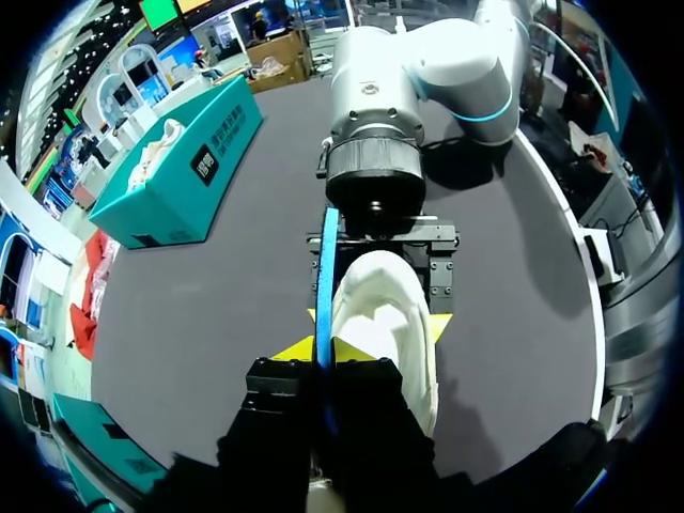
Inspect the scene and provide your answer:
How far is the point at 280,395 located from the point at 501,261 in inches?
10.83

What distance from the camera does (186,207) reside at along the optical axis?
0.278m

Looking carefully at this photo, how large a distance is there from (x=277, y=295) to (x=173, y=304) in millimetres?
184

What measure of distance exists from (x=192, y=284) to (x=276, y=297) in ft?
0.479

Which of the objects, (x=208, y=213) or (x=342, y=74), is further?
(x=208, y=213)

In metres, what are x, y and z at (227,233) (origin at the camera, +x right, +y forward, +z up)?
(-0.161, 0.321, 0.032)

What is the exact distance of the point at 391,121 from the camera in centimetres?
16.9

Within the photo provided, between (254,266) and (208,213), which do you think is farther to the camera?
(208,213)

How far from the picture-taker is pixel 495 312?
19.7cm

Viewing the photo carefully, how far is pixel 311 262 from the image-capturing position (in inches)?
10.65

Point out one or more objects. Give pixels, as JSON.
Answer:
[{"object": "blue insole", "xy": [326, 268]}]

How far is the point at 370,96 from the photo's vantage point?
165 mm

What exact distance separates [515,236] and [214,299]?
41.6 cm

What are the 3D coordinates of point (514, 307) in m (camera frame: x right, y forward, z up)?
(0.210, 0.193, -0.061)

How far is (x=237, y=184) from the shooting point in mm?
372

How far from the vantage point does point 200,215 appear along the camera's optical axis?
0.310 metres

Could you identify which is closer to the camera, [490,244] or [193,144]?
[490,244]

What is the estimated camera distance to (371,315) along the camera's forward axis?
0.146m
